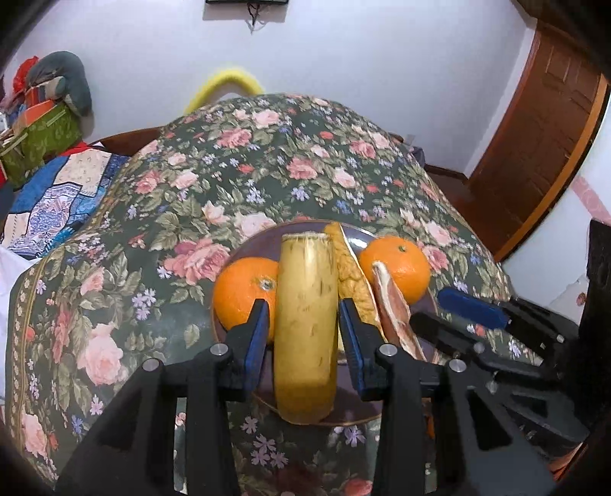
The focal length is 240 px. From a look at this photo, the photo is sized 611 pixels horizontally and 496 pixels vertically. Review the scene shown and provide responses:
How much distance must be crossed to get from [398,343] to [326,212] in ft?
0.66

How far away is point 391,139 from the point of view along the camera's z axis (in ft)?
1.62

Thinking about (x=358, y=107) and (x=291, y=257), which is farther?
(x=358, y=107)

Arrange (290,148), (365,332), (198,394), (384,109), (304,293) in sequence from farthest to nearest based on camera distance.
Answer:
(384,109)
(290,148)
(304,293)
(365,332)
(198,394)

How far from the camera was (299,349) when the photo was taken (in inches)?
4.29

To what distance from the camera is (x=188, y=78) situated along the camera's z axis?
0.88m

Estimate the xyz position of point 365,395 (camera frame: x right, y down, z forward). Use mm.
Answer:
(19, 48, 64)

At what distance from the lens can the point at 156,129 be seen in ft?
1.82

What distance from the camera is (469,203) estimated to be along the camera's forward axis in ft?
5.53

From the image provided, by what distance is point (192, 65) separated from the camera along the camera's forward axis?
0.83 metres

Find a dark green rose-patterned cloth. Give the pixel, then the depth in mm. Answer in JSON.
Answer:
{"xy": [267, 168], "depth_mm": 325}

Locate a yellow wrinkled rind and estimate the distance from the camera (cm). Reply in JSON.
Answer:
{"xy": [351, 282], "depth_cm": 14.6}

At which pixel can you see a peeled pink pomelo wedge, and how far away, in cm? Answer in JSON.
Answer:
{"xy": [395, 309], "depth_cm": 13.9}

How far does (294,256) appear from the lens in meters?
0.13

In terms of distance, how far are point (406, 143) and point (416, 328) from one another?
1.76 metres

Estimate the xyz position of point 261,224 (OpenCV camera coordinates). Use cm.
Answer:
(-4.9, -2.5, 25.6)

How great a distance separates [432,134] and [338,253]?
1868 mm

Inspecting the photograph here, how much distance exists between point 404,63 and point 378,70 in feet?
0.64

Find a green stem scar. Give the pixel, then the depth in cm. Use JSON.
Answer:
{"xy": [402, 249], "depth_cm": 18.0}

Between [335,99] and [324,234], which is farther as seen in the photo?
[335,99]

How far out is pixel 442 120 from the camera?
1392mm
